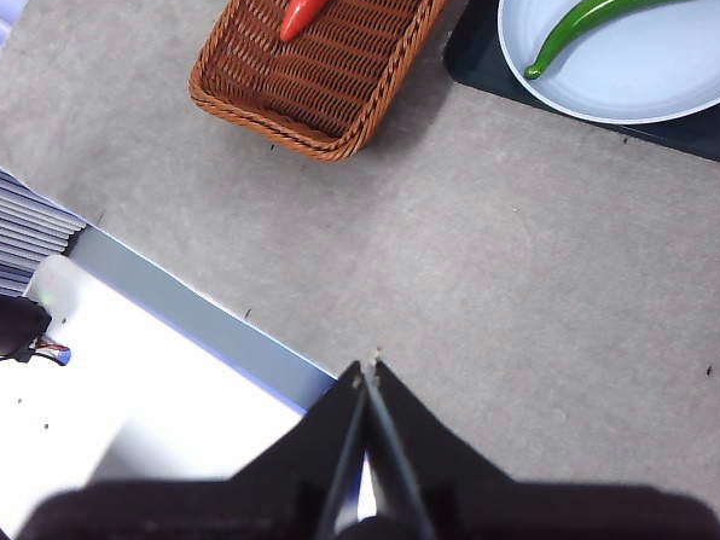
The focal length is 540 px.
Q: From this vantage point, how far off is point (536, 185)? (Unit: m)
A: Maybe 0.404 metres.
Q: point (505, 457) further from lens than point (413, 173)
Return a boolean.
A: False
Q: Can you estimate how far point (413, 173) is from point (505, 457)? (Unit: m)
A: 0.227 metres
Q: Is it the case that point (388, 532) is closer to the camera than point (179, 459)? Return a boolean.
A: True
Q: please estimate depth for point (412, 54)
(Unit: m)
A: Roughly 0.405 metres from the viewpoint.
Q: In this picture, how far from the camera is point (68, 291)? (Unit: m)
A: Looks like 0.566 metres.
